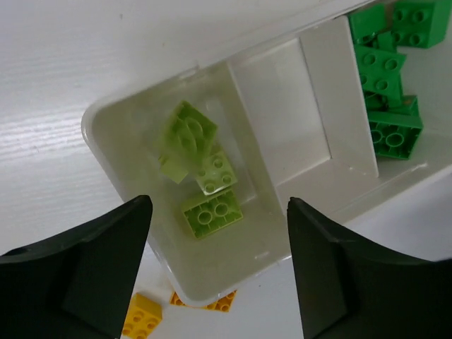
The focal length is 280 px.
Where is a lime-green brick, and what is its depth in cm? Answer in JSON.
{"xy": [209, 213], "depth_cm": 24.3}
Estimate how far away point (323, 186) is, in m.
0.246
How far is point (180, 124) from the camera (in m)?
0.203
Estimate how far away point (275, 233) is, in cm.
21.5
